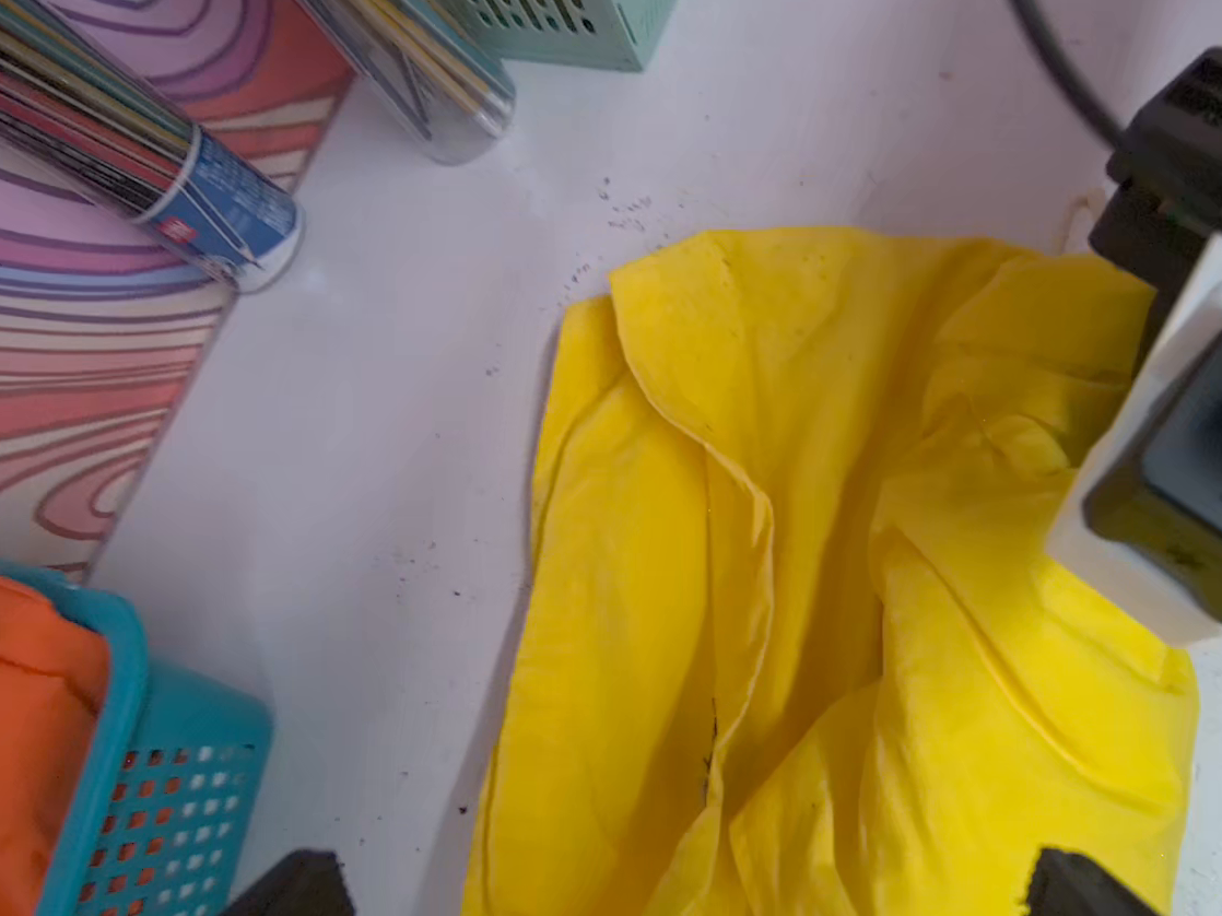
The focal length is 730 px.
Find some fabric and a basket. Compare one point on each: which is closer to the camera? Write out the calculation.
Fabric: pixel (811, 817), depth ≈ 22.2 cm
Basket: pixel (162, 803), depth ≈ 29.3 cm
Compare the depths: 22.2 < 29.3
Closer to the camera: fabric
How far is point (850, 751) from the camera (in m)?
0.226
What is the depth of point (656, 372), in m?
0.323
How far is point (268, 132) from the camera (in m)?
0.474
